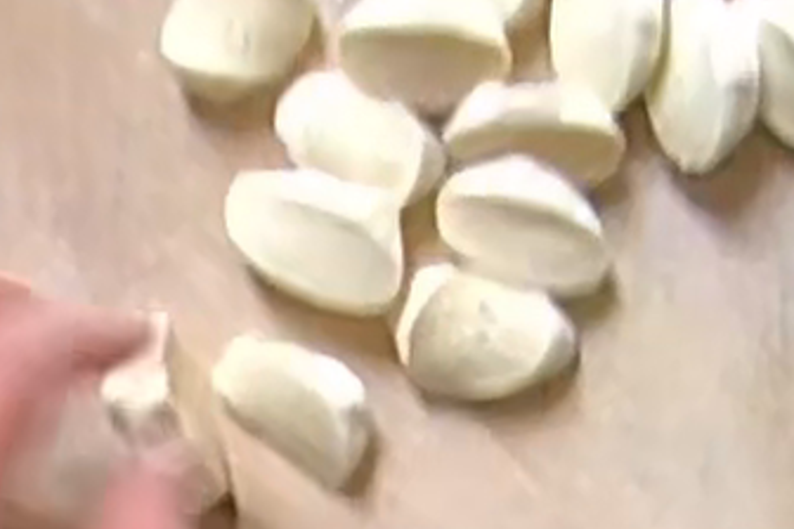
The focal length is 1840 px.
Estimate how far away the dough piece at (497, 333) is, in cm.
39.3
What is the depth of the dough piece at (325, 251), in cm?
39.3
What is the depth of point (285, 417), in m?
0.39
